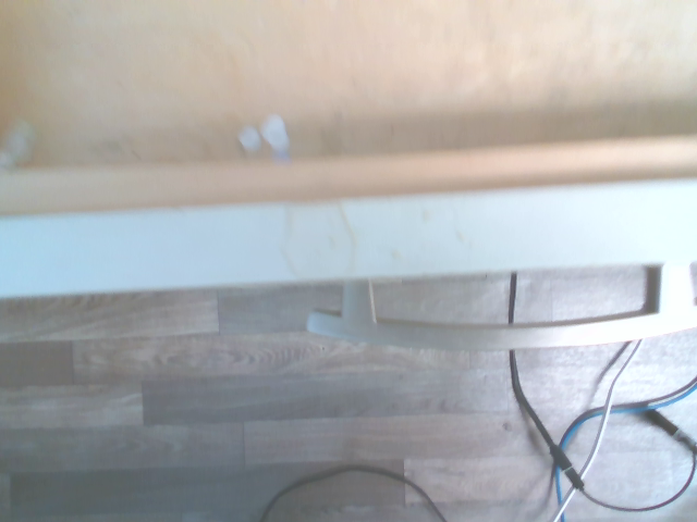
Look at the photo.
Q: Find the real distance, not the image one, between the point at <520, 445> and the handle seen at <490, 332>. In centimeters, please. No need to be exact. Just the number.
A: 83
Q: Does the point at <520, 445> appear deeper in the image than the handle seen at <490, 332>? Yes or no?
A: yes
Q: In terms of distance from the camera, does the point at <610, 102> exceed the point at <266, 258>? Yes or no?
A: yes
